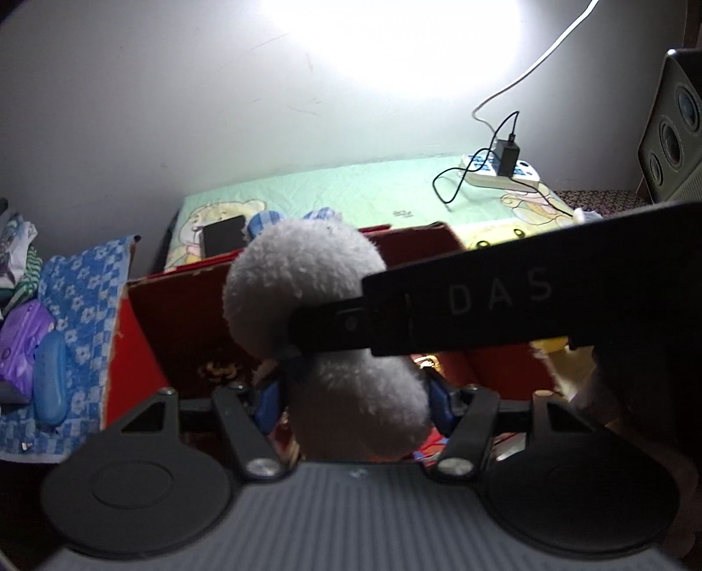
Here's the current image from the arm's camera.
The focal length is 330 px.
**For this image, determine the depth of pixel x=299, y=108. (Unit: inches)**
20.8 in from the camera.

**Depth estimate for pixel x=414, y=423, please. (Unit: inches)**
It's about 4.3 in away.

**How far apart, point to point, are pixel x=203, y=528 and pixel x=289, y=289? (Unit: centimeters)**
approx 8.8 cm

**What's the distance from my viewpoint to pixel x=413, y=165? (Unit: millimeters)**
It's roughly 650 mm from the lens.

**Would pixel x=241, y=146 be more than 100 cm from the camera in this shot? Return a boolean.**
False

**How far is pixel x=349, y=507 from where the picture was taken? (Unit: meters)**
It's 0.049 m away.

